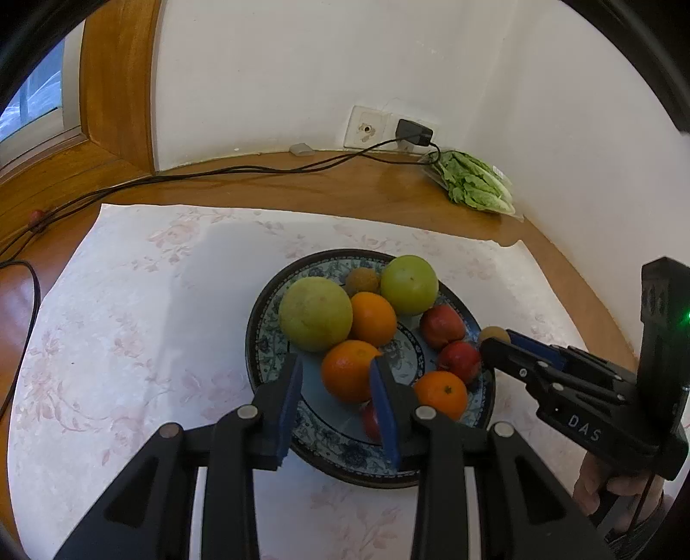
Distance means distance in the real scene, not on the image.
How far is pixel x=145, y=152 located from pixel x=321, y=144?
~29.4 centimeters
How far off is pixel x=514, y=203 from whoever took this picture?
~55.1 centimeters
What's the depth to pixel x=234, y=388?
~13.7 centimeters
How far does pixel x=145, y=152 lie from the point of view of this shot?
~24.5 centimeters
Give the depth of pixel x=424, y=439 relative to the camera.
~6.9 centimeters
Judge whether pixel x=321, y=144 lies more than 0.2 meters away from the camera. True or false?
true
